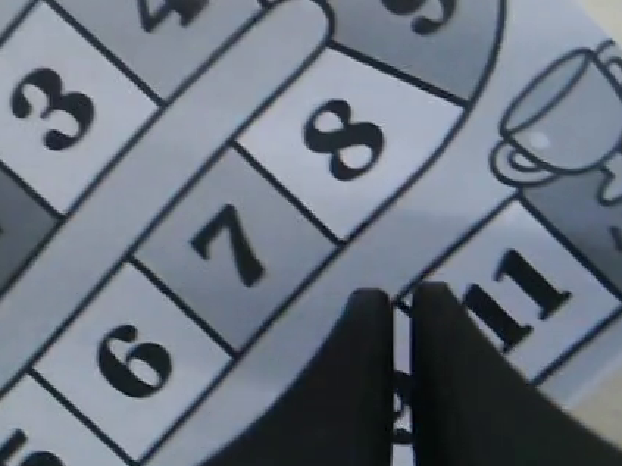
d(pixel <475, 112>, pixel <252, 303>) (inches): 3
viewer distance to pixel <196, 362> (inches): 9
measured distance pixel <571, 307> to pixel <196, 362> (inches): 4
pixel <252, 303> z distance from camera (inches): 9
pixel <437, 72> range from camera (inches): 8
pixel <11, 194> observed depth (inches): 9
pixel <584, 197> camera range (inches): 8
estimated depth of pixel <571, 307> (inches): 8
